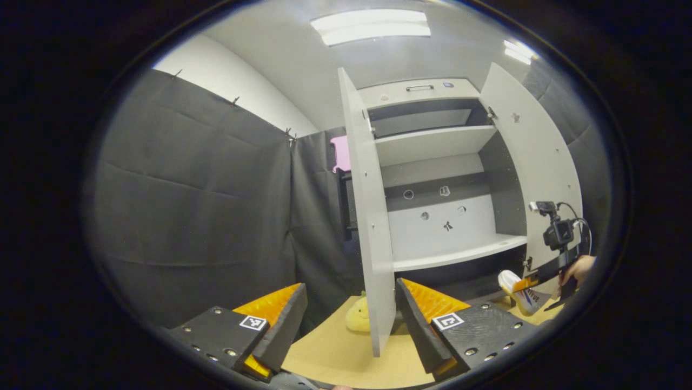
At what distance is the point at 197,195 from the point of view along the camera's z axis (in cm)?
60.6

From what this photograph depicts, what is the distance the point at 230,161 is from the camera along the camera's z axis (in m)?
0.832

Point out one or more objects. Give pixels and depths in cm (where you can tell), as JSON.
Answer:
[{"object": "yellow plush toy", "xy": [358, 315], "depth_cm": 55.5}, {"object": "shoe", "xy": [521, 292]}, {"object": "cabinet", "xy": [438, 141], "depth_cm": 54.6}]

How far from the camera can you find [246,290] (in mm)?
692

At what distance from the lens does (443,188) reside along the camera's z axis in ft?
2.219

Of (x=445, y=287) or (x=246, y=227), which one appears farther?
(x=246, y=227)

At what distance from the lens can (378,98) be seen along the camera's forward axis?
1.965 feet

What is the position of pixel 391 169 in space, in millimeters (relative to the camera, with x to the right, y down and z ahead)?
(216, -157, 791)

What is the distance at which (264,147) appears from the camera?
1123 mm

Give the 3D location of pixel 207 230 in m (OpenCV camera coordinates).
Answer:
(-0.665, 0.174, 0.621)

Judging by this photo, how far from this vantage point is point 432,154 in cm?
66.2

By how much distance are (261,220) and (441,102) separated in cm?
115.3

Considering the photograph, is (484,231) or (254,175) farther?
(254,175)

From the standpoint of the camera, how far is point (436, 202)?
680 millimetres

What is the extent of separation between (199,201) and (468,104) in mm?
1300

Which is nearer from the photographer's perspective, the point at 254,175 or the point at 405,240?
the point at 405,240

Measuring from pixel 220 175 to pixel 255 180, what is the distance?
0.258 meters

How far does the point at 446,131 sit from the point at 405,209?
1.355 feet
